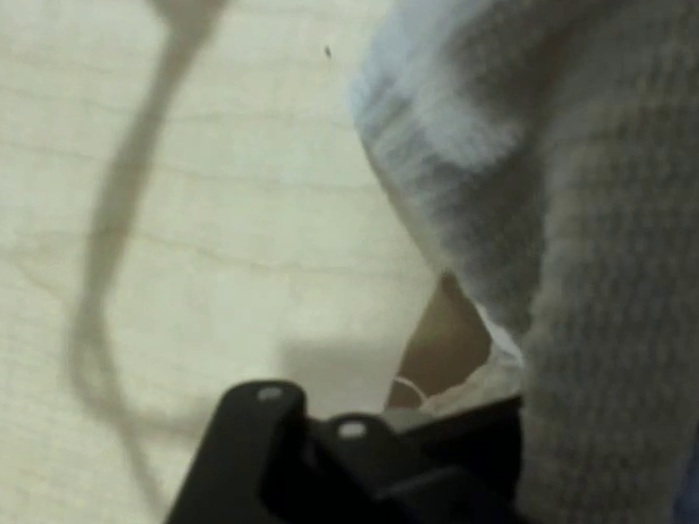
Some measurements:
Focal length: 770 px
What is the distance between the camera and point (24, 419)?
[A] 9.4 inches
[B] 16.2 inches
[A] 9.4 inches
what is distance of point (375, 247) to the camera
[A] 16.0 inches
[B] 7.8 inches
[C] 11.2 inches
[B] 7.8 inches
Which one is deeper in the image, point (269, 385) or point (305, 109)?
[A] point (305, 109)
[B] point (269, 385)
[A] point (305, 109)
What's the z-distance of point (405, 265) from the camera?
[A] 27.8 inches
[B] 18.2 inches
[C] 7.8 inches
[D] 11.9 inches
[C] 7.8 inches
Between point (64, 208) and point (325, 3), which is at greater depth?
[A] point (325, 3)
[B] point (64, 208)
[B] point (64, 208)
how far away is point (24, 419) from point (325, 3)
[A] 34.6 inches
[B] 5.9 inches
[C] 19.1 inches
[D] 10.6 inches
[B] 5.9 inches
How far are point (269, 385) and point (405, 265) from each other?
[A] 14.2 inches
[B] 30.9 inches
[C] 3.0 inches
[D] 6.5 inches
[C] 3.0 inches
